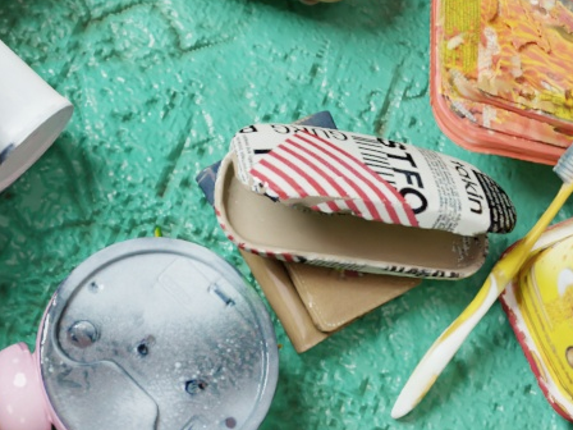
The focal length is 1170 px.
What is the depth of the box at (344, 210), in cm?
62.7
